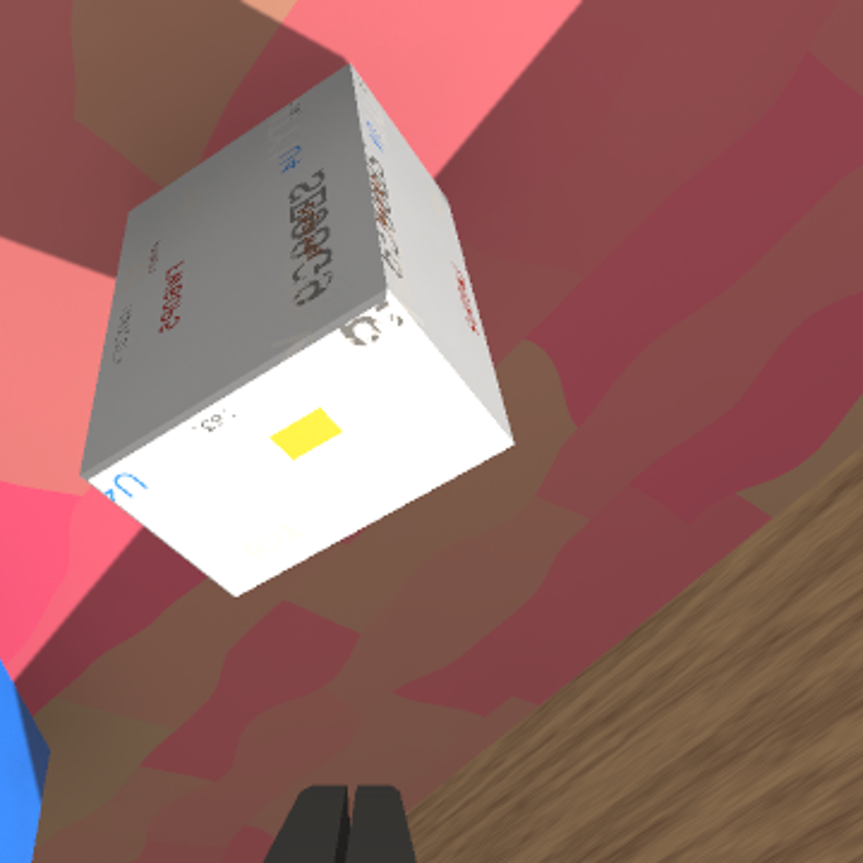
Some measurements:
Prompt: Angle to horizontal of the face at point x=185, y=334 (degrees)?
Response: 90

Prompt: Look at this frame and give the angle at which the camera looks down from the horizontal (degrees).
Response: 49

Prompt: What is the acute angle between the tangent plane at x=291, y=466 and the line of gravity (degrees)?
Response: 90

